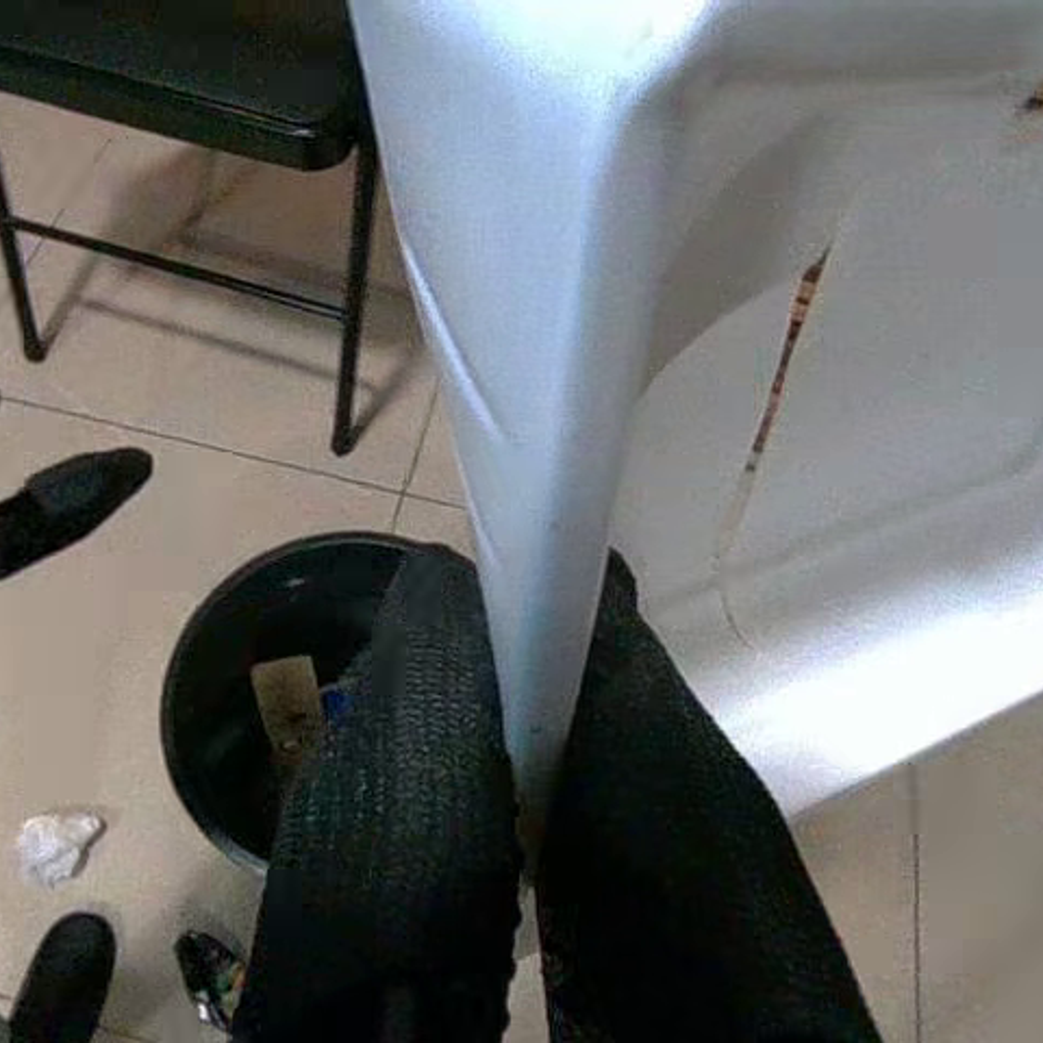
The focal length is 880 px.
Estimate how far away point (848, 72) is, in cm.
8.7
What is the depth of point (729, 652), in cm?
25.5
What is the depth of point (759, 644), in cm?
25.8
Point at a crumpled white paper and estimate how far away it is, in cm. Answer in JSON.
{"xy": [57, 846], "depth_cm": 76.4}
